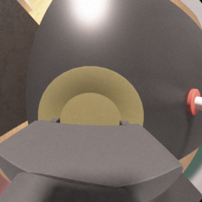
sensor-to-point at [168, 72] distance (m) = 0.174
camera range to the plate at pixel [91, 98] (m) = 0.162
the point at [69, 85] z-depth (m) = 0.148
the point at [131, 20] depth value (m) = 0.147
the point at [22, 108] camera distance (m) = 0.469
